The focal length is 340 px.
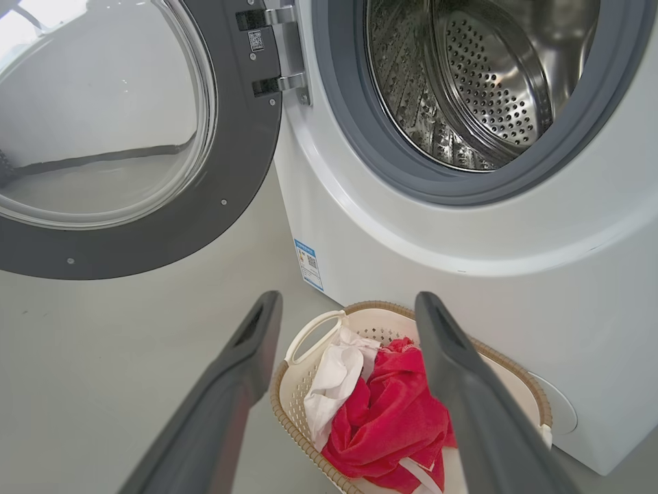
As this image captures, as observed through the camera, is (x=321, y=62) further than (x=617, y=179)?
Yes

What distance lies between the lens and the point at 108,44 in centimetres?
34.8

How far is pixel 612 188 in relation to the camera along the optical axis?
0.817 feet

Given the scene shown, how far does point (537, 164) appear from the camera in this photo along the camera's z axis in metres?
0.281

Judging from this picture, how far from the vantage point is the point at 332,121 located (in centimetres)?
45.6

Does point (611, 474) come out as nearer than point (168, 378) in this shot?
Yes

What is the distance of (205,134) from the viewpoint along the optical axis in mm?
421

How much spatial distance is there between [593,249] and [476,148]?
0.430m

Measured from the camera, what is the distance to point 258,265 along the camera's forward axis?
0.826 meters

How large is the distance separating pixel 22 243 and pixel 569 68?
0.809 metres

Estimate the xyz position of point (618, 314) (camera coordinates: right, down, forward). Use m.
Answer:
(0.246, 0.057, 0.274)

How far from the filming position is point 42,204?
376 mm

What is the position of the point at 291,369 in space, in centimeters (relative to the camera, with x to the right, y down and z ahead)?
(-4.7, 15.7, 43.1)

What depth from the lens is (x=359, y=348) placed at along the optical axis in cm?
46.0

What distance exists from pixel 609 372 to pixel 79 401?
748mm

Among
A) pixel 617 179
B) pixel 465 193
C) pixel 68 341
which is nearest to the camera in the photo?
pixel 617 179

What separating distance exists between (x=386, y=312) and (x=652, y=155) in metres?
0.343

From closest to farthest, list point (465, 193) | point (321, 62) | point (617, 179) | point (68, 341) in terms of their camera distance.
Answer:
point (617, 179), point (465, 193), point (321, 62), point (68, 341)

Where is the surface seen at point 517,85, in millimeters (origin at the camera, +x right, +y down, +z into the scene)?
(340, -291, 589)

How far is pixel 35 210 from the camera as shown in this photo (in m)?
0.381

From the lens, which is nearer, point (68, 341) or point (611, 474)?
point (611, 474)

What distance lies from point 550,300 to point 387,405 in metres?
0.206

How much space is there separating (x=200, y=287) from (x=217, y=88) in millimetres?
502
